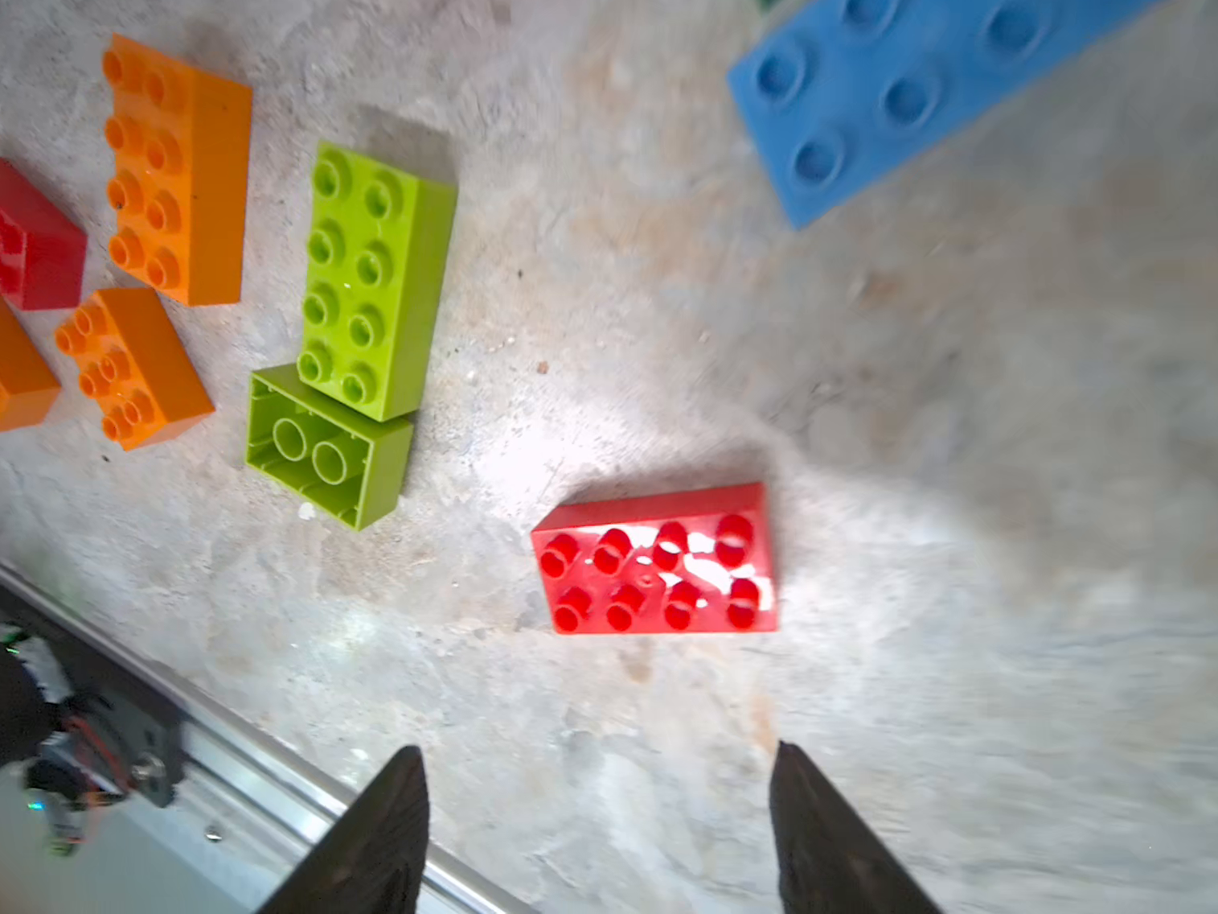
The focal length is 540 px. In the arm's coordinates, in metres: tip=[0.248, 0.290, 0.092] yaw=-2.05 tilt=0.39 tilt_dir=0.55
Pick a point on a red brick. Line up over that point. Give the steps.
Red brick: pixel (658, 564)
Going straight down, the gripper lands at: (668, 594)
Offset right in the image ≈ -0.003 m
Offset up in the image ≈ 0.008 m
Image right, in the arm's axes = (cos(yaw), sin(yaw)) = (cos(-2.05), sin(-2.05)) = (-0.461, -0.887)
Image up, in the arm's axes = (-sin(yaw), cos(yaw)) = (0.887, -0.461)
Move = offset right · image right + offset up · image up = -0.003 · (-0.461, -0.887) + 0.008 · (0.887, -0.461) = (0.008, -0.001) m
Target = tip + move = (0.248, 0.290) + (0.008, -0.001) = (0.256, 0.289) m
Length of the move = √(0.008² + (-0.001)²) = 0.008 m
Already lined up (within 0.02 m)? 0.008 < 0.02, so yes
